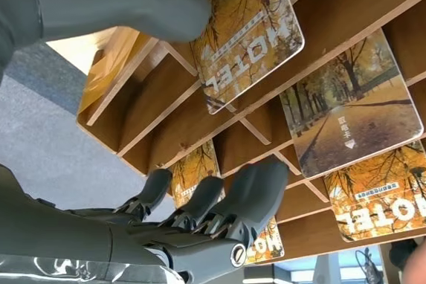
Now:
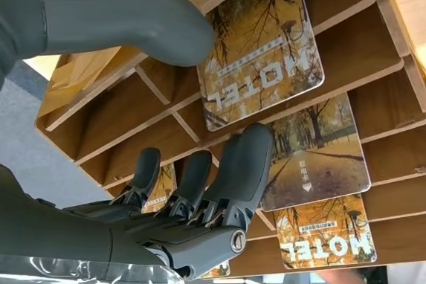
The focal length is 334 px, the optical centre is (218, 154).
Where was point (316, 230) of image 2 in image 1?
[375, 195]
